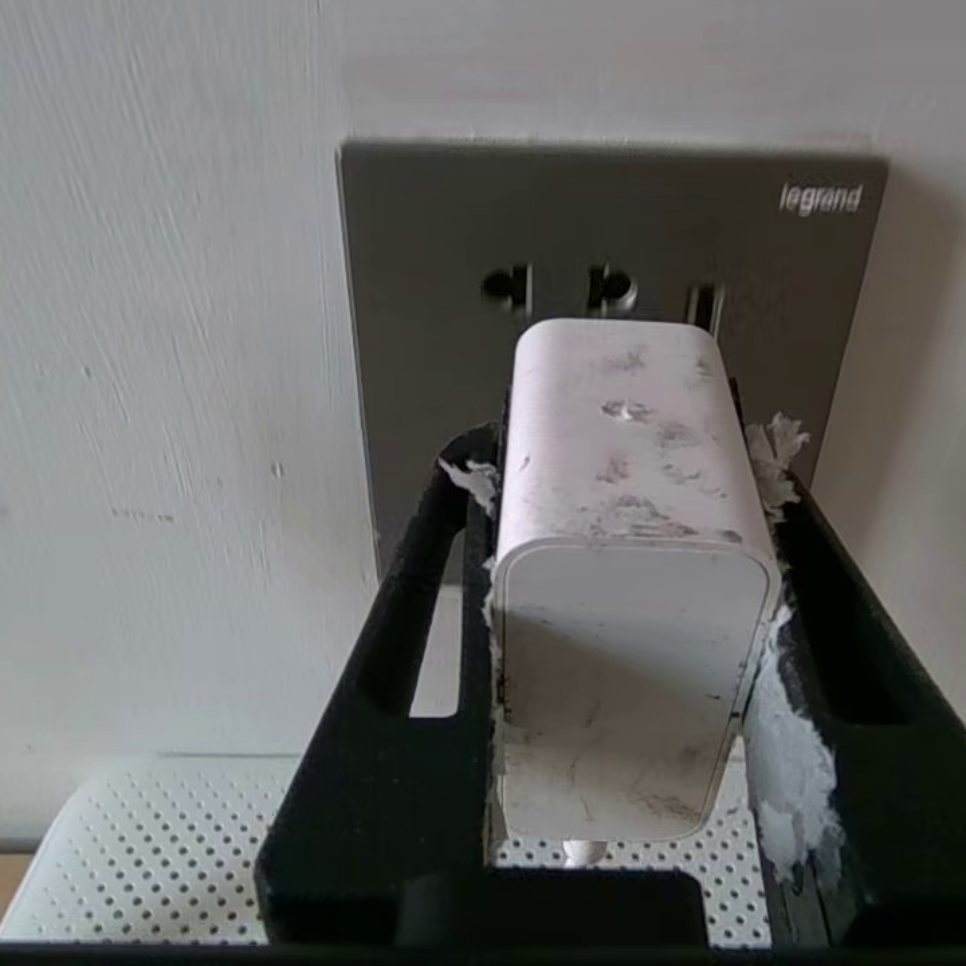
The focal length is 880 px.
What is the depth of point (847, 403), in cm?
16.5
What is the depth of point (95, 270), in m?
0.152
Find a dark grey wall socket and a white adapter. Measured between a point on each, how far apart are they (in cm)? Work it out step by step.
Dark grey wall socket: at (425, 267), depth ≈ 14.3 cm
White adapter: at (633, 576), depth ≈ 8.6 cm
Offset in the image plane ≈ 5.3 cm
Depth offset = 14.3 - 8.6 = 5.7 cm
Total distance = √(offset in the image plane² + depth offset²) = √(5.3² + 5.7²) = 7.8 cm
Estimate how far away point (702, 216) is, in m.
0.140
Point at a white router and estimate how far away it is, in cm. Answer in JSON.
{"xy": [141, 860], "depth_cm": 19.5}
